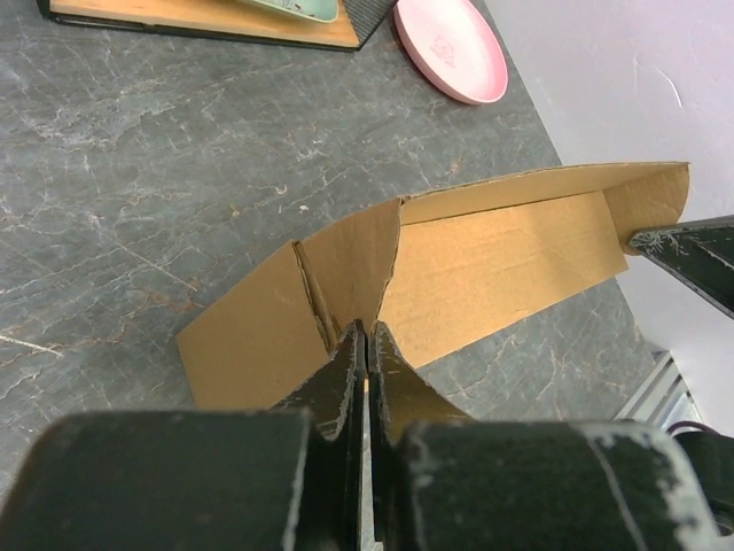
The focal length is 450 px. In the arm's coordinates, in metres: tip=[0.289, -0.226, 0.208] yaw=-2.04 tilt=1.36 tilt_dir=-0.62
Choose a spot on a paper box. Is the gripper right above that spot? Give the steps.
Paper box: at (450, 264)
Spot straight below the gripper: (270, 378)
Offset right in the picture: about 0.058 m
Offset up in the picture: about 0.049 m
Picture right, in the arm's axes = (cos(yaw), sin(yaw)) = (cos(-2.04), sin(-2.04)) = (-0.452, -0.892)
Picture up, in the arm's axes = (-sin(yaw), cos(yaw)) = (0.892, -0.452)
Move = offset right * picture right + offset up * picture up = 0.058 * (-0.452, -0.892) + 0.049 * (0.892, -0.452) = (0.017, -0.074) m
Target = tip + move = (0.289, -0.226) + (0.017, -0.074) = (0.306, -0.300) m
Distance to move = sqrt(0.017^2 + (-0.074)^2) = 0.076 m
Lined up (within 0.02 m)? 0.076 >= 0.02, so no
